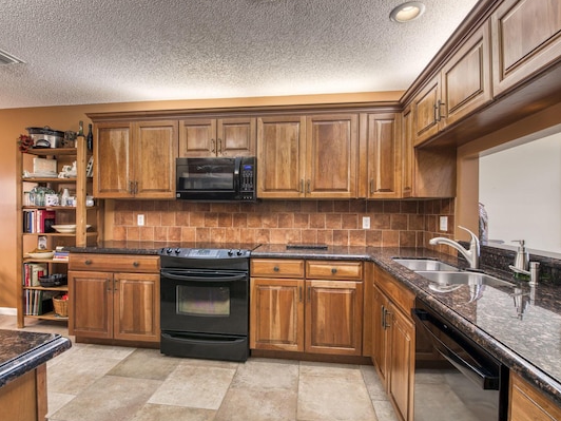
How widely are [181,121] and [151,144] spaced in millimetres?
370

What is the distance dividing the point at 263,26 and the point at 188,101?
1.54m

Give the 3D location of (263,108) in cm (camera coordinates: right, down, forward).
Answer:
(-17, -93, 285)

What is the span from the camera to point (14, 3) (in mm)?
1745

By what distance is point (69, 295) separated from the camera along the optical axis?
2713 mm

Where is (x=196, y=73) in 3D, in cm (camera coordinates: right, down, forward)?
(-73, -118, 266)

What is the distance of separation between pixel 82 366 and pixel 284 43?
2873mm

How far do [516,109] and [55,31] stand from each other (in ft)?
9.15

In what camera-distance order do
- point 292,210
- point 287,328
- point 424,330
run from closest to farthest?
1. point 424,330
2. point 287,328
3. point 292,210

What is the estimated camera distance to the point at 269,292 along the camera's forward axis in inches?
99.8

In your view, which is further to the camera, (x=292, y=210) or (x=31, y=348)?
(x=292, y=210)

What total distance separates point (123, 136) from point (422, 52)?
8.84 ft

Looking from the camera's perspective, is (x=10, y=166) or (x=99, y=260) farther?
(x=10, y=166)

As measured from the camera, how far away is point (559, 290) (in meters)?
1.46

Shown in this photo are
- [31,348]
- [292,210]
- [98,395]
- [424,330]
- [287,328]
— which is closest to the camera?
[31,348]

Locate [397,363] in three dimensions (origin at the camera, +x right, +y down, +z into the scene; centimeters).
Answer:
(65, 86, 178)

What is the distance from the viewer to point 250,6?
184 cm

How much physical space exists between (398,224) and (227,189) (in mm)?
1680

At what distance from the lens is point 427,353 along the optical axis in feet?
4.47

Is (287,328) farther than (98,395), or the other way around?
(287,328)

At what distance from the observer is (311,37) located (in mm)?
2146

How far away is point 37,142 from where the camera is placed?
3.07m

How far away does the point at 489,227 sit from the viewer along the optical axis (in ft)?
7.46
